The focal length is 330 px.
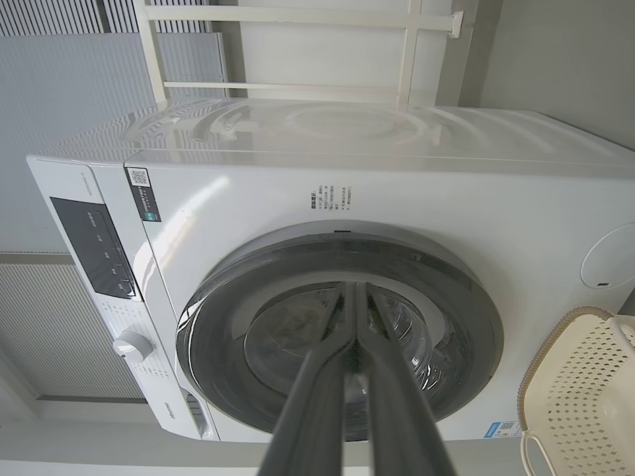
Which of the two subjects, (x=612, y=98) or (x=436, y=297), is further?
(x=612, y=98)

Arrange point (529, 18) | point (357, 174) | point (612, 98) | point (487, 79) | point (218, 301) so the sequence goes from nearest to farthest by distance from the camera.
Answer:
point (357, 174)
point (218, 301)
point (612, 98)
point (529, 18)
point (487, 79)

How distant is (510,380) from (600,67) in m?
0.540

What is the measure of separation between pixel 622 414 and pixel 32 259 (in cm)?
160.8

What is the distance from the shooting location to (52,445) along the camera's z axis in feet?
4.294

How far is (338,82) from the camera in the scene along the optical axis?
94.9 cm

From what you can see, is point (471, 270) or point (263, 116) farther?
point (263, 116)

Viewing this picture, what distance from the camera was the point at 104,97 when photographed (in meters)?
0.926

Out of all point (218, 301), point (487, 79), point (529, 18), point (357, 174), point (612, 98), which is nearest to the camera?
point (357, 174)

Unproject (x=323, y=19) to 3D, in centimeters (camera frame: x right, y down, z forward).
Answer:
(1.6, -54.9, 80.3)

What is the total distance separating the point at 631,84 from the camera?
0.422 meters

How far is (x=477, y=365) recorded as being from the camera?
1.374 ft

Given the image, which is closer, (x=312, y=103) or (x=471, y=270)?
(x=471, y=270)

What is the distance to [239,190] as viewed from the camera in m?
0.354

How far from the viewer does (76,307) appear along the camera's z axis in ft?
4.040

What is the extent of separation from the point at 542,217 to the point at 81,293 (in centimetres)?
140.2

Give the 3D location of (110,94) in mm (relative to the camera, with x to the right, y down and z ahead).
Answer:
(-567, -394, 923)

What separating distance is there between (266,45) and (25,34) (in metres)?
0.615

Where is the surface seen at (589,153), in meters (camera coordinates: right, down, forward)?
(0.348, -0.109, 0.379)

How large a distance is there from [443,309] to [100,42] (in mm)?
1041

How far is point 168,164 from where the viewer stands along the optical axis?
0.349m

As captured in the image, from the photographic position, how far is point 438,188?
1.096ft

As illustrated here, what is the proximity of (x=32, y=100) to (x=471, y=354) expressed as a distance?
4.090 feet
